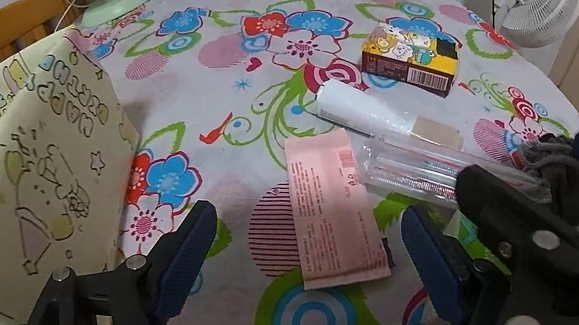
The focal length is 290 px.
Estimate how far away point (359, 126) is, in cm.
17.7
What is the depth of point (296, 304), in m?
0.112
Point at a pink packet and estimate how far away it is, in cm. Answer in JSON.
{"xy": [339, 241], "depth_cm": 12.6}
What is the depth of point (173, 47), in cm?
27.9
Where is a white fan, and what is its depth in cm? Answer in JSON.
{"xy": [532, 21], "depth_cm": 48.7}
